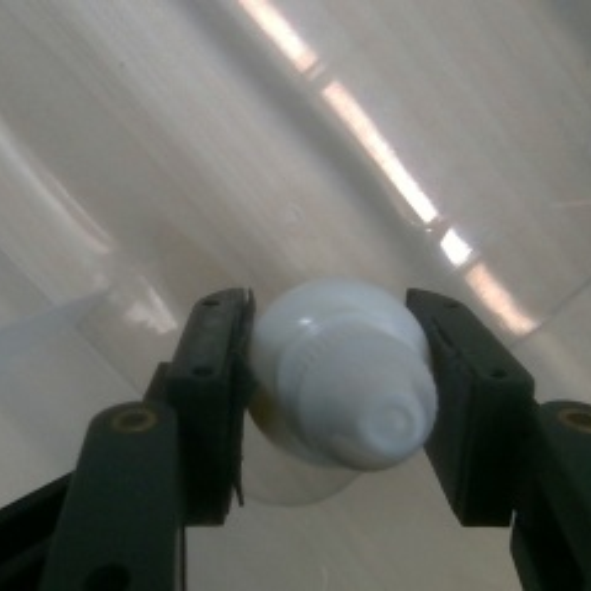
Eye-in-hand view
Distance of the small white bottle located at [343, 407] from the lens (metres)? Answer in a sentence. Along the camera's viewing axis, the small white bottle located at [343, 407] is 0.071 metres out.
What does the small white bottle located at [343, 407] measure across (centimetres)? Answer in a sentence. From the image, the width of the small white bottle located at [343, 407] is estimated at 2.7 centimetres.
